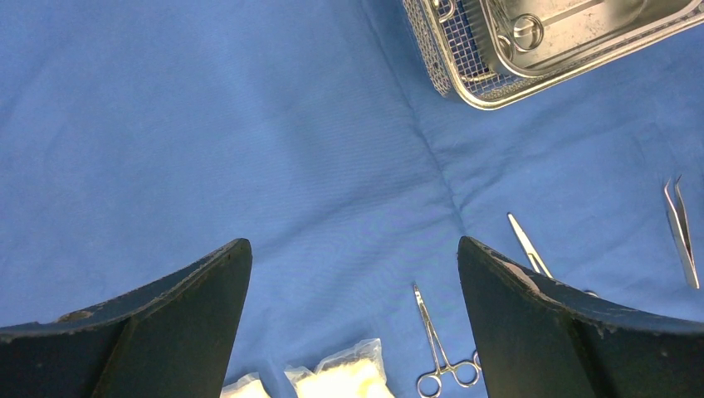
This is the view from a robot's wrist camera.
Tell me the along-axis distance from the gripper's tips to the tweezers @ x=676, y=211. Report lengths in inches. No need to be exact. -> About 5 in, forward only.
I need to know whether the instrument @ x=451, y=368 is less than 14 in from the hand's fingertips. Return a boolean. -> True
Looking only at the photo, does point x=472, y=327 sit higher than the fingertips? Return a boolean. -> False.
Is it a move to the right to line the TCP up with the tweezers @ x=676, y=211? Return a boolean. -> True
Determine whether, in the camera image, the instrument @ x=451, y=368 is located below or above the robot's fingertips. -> The instrument @ x=451, y=368 appears below the robot's fingertips in the camera image.
